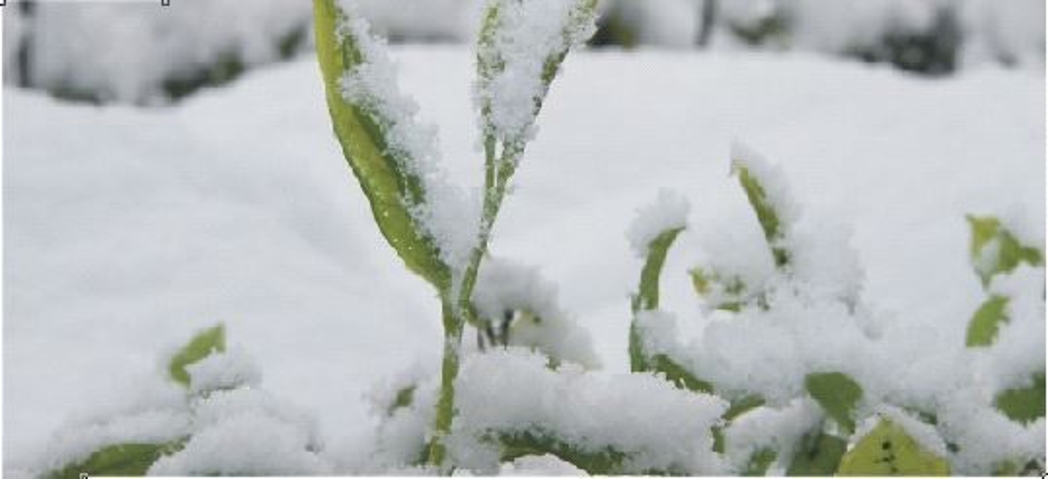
> which of the plant stem seen at (464, 298) and the green leaf seen at (649, 293) does the camera see from farther away
The green leaf.
